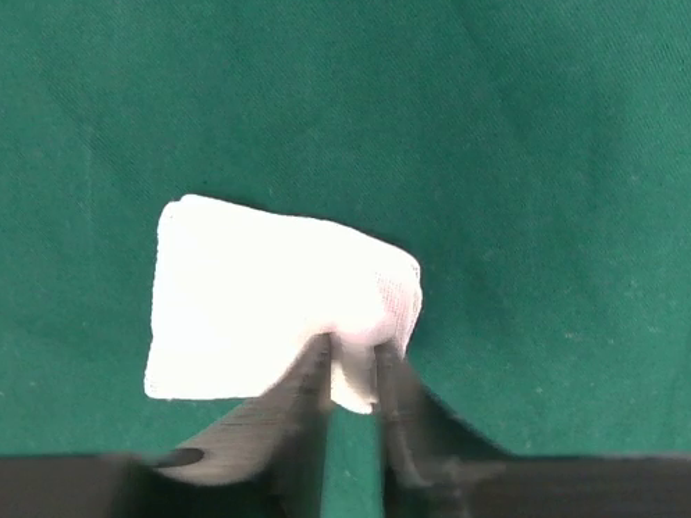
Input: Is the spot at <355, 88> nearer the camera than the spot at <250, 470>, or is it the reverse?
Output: the spot at <250, 470>
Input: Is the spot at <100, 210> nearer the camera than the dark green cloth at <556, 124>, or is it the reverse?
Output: the dark green cloth at <556, 124>
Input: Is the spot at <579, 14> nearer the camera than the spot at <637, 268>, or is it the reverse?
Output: the spot at <579, 14>
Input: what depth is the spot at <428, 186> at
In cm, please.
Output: approximately 13.3 cm
